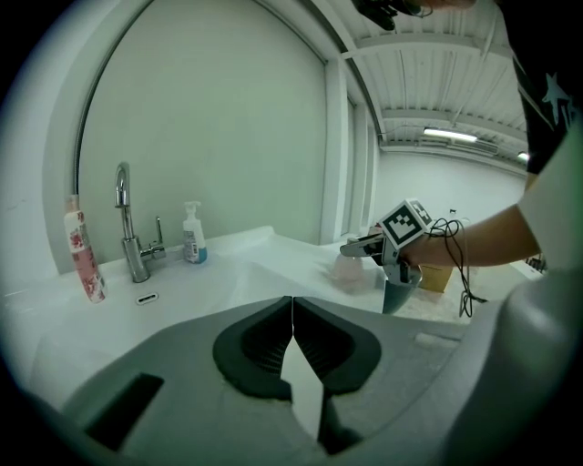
Query: So how far away from us is the bottle @ (351, 268) in this picture? (in cm) No need to be exact.
Result: 33 centimetres.
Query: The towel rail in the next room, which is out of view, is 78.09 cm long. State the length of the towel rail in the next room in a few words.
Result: 78.09 cm
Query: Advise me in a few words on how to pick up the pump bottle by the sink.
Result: Grip its body, not the pump.
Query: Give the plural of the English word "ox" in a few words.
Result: The plural is "oxen".
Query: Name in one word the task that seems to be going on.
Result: Cleaning
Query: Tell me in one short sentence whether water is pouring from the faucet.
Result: No, no water is pouring from the faucet.
Query: How far does the spot at pixel (240, 243) lie from the point of view of this shot? (in cm) No need to be exact.
Result: 50 centimetres.
